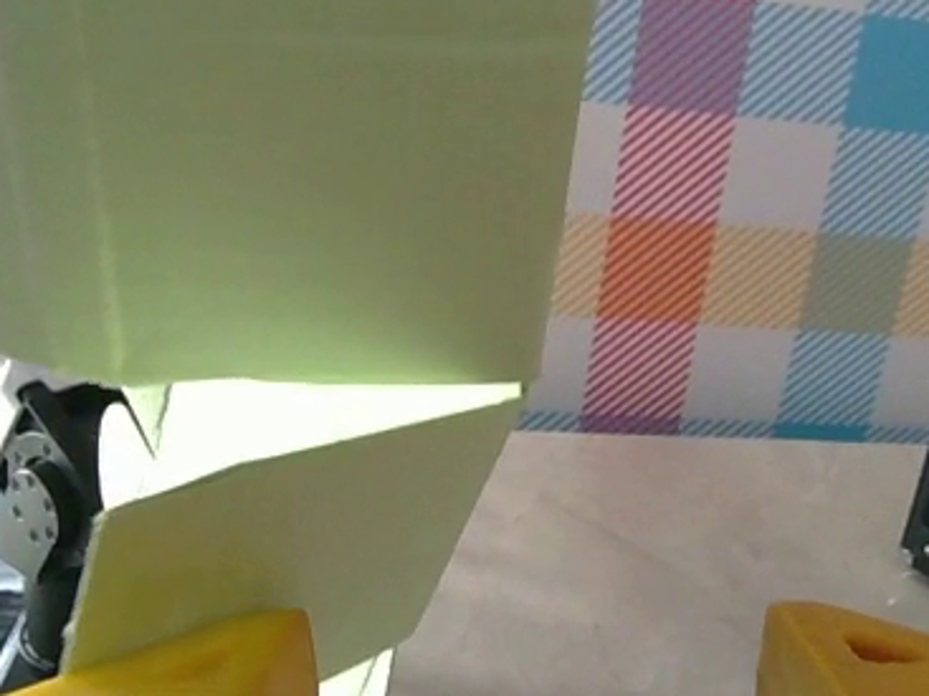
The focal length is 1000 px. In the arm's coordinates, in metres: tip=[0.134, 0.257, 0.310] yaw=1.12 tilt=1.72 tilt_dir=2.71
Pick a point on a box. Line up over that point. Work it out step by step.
Box: at (234, 56)
Spot straight below the gripper: (538, 662)
Gap right in the image ≈ -0.030 m
Gap up in the image ≈ -0.001 m
Image right, in the arm's axes = (cos(yaw), sin(yaw)) = (cos(1.12), sin(1.12)) = (0.436, 0.900)
Image up, in the arm's axes = (-sin(yaw), cos(yaw)) = (-0.900, 0.436)
Move = gap right × image right + gap up × image up = -0.030 × (0.436, 0.900) + (-0.001) × (-0.900, 0.436) = (-0.012, -0.027) m
Goal = tip + move = (0.134, 0.257) + (-0.012, -0.027) = (0.122, 0.230) m
Distance to move = √((-0.012)² + (-0.027)²) = 0.030 m
Already lined up (within 0.02 m)? 0.030 ≥ 0.02, so no
